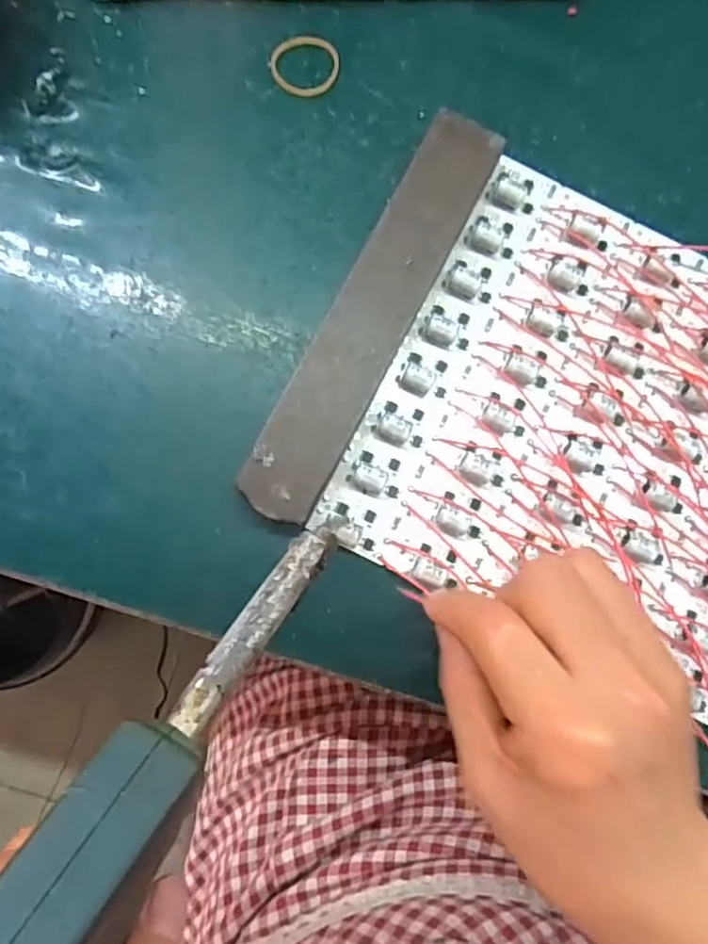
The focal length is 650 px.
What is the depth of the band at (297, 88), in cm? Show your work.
Endpoints: (268, 66), (340, 66)
True size ≈ 3.4 cm
Apparent size = 340 - 268 = 72 px
Distance = focal length * true size / apparent size = 650 * 3.4 / 72 = 30.7 cm
